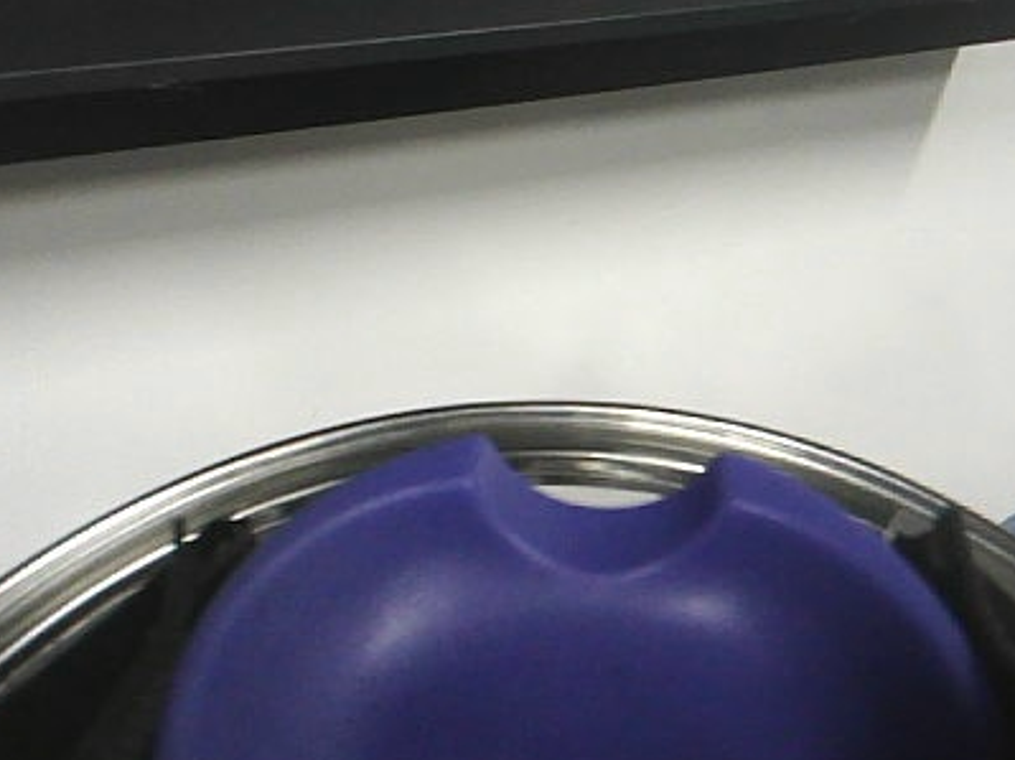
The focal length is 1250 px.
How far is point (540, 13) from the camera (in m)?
0.33
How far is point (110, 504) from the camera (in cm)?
38.5
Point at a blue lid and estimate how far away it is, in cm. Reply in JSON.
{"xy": [474, 697], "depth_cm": 9.2}
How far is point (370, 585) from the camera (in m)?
0.09
